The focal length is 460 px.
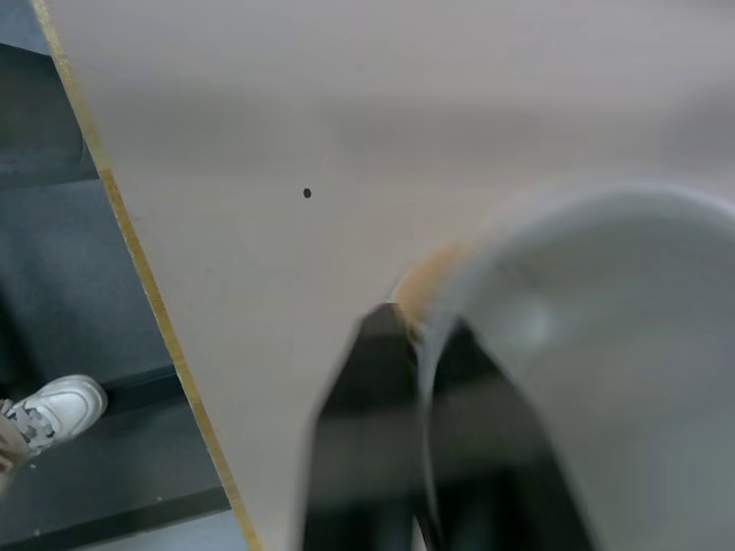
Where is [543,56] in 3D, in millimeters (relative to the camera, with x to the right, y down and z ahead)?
(58, -70, 143)

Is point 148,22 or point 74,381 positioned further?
point 74,381

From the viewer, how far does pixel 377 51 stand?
0.452ft

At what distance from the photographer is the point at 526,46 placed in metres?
0.142

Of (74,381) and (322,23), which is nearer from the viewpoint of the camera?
(322,23)

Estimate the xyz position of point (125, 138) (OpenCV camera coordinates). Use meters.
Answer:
(-0.071, -0.042, 0.136)

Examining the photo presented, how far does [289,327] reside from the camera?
155mm

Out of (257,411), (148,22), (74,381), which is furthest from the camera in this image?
(74,381)

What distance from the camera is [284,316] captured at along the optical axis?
154 mm

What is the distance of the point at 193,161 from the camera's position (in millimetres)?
140

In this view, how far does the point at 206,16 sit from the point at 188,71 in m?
0.016

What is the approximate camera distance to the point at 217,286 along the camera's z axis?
149 mm

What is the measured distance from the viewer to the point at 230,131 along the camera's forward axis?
13.9 cm

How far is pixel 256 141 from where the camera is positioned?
140 millimetres

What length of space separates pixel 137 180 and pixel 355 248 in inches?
2.80

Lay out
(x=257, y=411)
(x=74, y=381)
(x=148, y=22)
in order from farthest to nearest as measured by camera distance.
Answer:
1. (x=74, y=381)
2. (x=257, y=411)
3. (x=148, y=22)

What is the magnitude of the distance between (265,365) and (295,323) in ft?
0.061

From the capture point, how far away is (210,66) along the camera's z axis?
133 mm

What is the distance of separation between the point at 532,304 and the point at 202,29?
12.2 centimetres

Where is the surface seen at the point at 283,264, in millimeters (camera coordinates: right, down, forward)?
(-26, -4, 150)

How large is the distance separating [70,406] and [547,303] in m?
0.915

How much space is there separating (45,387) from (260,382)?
873mm

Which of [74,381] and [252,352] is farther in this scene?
[74,381]
